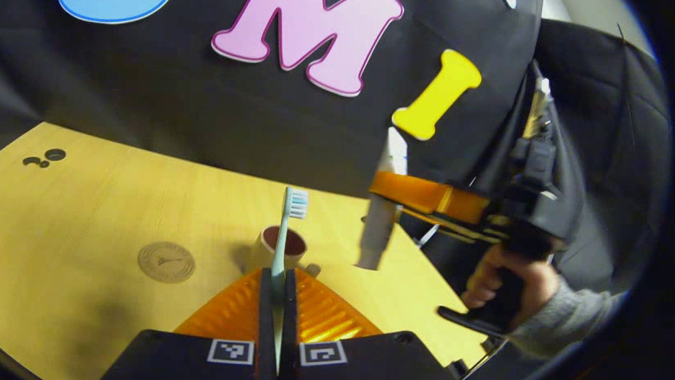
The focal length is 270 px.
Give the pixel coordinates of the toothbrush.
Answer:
[285,226]

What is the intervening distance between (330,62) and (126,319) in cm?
65.2

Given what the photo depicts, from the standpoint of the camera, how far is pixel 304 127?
63.0 centimetres

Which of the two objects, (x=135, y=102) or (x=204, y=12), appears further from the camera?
(x=135, y=102)

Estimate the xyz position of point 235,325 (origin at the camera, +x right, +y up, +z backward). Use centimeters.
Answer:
(-3.2, -5.6, -7.7)

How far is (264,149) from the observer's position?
64.1cm

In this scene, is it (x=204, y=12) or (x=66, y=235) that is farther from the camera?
(x=204, y=12)

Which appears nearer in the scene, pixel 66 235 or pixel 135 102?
pixel 66 235

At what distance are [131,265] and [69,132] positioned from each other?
1.670 feet

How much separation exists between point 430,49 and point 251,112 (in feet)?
1.665

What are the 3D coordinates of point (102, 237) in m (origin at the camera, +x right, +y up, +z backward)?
(-0.363, -0.105, -0.287)

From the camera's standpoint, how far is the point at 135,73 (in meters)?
0.367

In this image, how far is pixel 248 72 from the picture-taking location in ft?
1.549

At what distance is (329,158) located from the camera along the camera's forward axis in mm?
736

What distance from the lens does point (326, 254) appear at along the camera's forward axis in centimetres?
58.1

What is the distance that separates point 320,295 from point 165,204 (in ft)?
1.550

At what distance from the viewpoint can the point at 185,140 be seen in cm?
54.2

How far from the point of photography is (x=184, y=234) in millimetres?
407
